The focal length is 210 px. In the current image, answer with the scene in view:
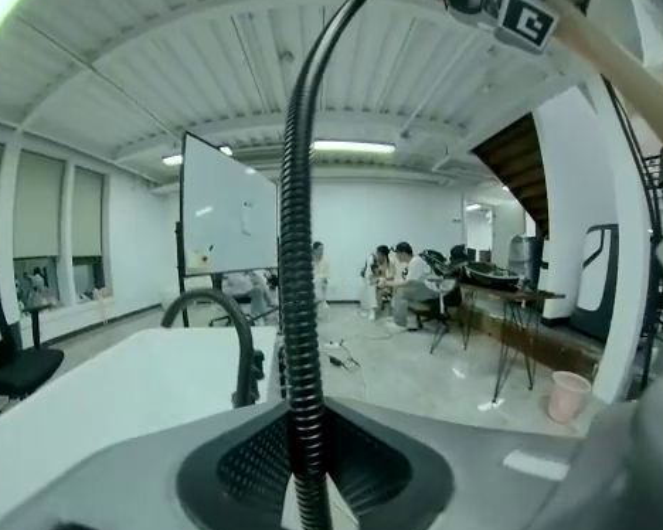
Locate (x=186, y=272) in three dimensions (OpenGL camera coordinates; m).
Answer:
(-0.843, -0.024, -1.078)

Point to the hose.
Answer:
(299, 364)

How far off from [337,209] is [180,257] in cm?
356.3

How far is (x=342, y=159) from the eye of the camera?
4.226 m

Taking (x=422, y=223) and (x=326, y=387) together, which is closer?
(x=326, y=387)

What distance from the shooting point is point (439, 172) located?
158.53 inches

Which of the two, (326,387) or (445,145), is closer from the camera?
(326,387)

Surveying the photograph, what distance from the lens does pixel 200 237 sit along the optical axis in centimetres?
119.2

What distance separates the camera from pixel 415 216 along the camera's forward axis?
4.459m

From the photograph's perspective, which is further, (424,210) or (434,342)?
(424,210)

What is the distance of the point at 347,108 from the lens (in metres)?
2.653

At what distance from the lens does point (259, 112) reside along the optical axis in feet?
8.417

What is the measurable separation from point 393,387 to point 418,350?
0.803 meters

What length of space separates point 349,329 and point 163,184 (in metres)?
4.591

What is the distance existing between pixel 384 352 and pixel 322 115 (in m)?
3.035

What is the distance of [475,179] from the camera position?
410.4cm

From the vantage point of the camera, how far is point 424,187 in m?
4.478

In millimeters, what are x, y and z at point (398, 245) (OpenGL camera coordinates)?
(920, 271, -2923)
